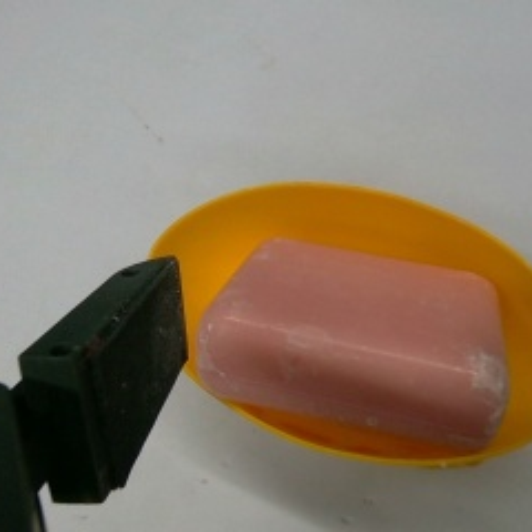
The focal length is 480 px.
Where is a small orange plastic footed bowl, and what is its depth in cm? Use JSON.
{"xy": [346, 216], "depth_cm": 15.7}
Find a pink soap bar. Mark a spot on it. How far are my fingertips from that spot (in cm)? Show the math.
Where the fingertips would meet: pixel (369, 293), depth ≈ 11.2 cm
Pink soap bar: pixel (351, 338), depth ≈ 11.5 cm
Ahead = object depth - fingertip depth = 11.5 - 11.2 = 0.3 cm
Right of the fingertips ≈ -0.4 cm
Down from the fingertips ≈ 1.1 cm
Total distance = sqrt(ahead^2 + right^2 + down^2) = sqrt(0.3^2 + (-0.4)^2 + 1.1^2) = 1.2 cm
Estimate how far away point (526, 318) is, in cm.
13.5
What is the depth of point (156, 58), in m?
0.279
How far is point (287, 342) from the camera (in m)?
0.115
